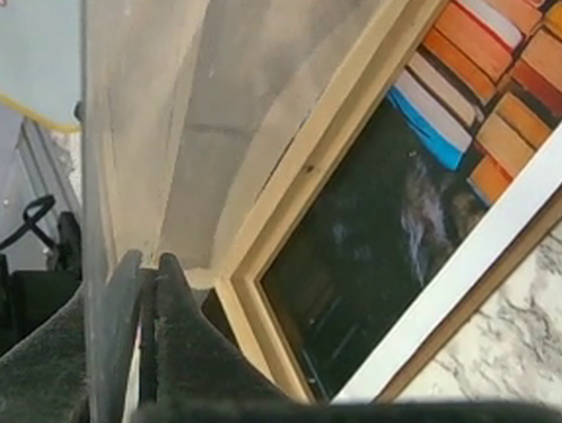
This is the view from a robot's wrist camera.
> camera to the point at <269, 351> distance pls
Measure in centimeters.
roughly 42.7cm
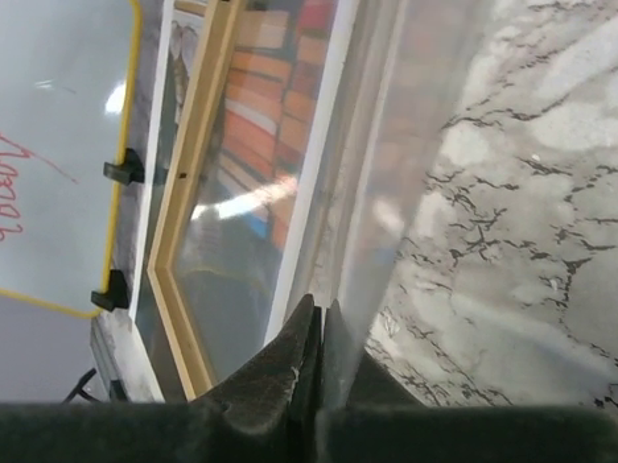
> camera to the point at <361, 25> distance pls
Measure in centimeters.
roughly 21.2cm
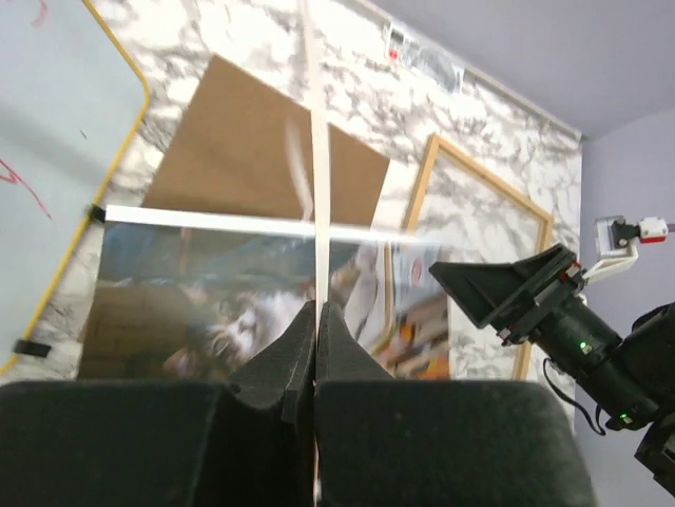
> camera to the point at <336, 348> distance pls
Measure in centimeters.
roughly 9.9cm
